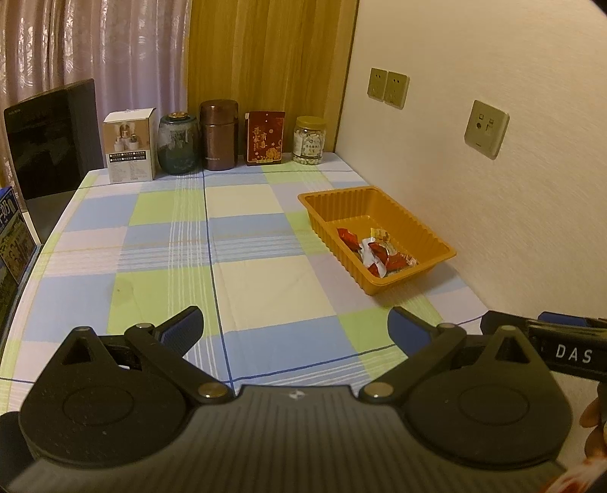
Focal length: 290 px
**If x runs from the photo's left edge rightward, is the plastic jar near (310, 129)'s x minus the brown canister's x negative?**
no

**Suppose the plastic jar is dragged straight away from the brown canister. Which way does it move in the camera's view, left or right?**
right

